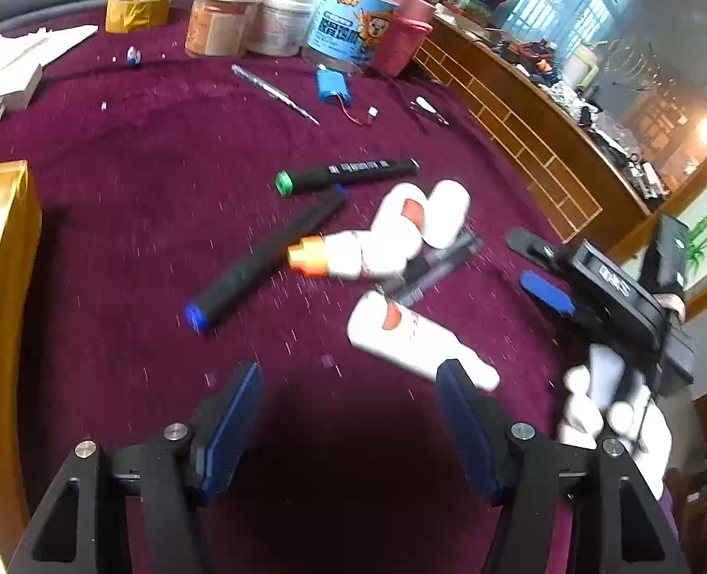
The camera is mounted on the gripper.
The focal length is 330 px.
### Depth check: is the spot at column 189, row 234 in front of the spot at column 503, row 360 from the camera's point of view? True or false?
True.

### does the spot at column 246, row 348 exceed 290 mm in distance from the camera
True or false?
False.

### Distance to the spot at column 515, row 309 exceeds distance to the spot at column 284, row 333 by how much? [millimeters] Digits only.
92

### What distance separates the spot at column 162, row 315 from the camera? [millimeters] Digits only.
151

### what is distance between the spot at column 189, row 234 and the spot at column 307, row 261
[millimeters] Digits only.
74

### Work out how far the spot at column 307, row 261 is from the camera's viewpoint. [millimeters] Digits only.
188

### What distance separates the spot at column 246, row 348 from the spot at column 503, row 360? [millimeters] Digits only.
182

